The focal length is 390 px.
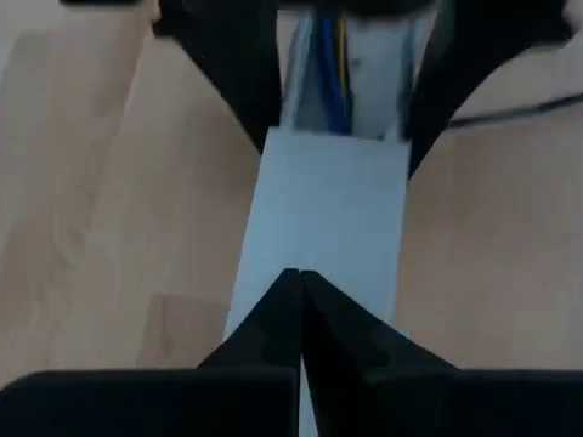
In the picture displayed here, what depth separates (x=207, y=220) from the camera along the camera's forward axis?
19.6 centimetres

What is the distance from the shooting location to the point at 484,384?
0.118ft

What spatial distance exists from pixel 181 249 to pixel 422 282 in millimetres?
113

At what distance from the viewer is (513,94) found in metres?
0.203

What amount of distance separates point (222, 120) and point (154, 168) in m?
0.045

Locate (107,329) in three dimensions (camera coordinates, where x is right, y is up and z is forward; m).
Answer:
(-0.089, -0.054, 0.183)

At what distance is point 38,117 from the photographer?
8.81 inches

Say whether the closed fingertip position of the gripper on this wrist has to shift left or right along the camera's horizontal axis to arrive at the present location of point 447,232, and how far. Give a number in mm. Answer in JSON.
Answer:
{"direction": "right", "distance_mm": 68}

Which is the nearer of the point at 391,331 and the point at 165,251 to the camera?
the point at 391,331

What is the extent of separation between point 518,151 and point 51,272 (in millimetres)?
238

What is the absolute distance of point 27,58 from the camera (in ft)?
0.781

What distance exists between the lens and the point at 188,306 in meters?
0.184

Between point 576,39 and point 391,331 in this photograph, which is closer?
point 391,331

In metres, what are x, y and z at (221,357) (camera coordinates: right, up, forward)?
(-0.011, -0.022, 0.061)

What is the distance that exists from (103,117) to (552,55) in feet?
0.788

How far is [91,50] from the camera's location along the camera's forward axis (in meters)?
0.235

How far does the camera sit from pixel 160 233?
7.69 inches

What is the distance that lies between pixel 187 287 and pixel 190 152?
0.072 meters

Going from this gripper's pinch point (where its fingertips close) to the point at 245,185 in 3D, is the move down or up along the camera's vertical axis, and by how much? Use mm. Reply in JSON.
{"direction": "up", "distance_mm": 36}

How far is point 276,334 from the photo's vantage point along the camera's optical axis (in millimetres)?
69

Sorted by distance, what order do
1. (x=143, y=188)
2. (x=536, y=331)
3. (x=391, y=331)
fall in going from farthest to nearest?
(x=143, y=188) → (x=536, y=331) → (x=391, y=331)

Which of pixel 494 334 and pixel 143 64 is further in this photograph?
pixel 143 64

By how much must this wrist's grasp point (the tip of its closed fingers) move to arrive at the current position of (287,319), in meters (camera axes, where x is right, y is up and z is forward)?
(-0.003, 0.000, -0.035)

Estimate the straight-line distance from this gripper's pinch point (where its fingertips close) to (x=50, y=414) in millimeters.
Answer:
79

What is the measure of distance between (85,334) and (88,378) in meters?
0.175

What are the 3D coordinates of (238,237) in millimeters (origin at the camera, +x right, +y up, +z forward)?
(-26, -9, 192)

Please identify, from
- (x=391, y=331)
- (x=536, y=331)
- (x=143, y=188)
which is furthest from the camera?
(x=143, y=188)
